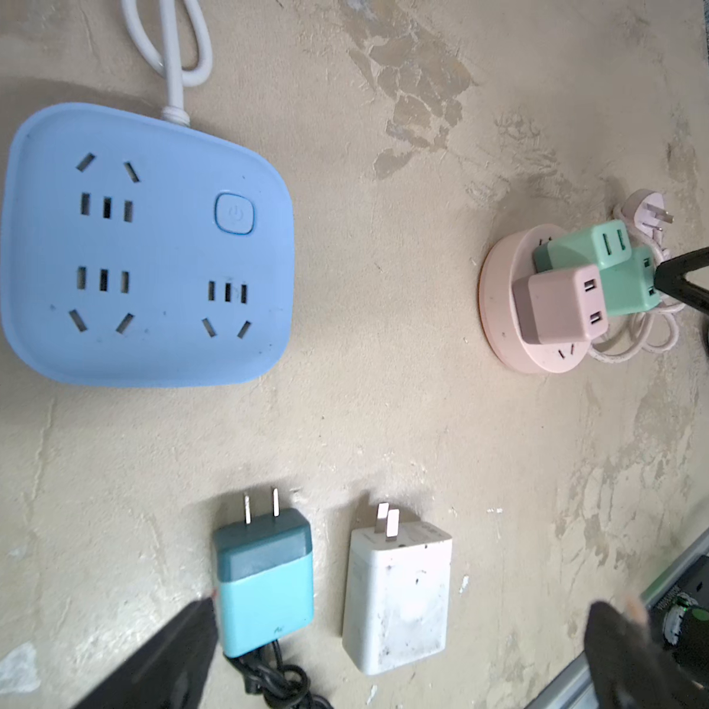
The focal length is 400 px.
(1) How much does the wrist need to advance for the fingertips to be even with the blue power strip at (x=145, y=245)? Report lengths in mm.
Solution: 79
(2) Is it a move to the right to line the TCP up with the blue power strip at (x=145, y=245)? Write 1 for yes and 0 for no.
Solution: 0
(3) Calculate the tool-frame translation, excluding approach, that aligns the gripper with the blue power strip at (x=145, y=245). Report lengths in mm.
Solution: left 92, up 54
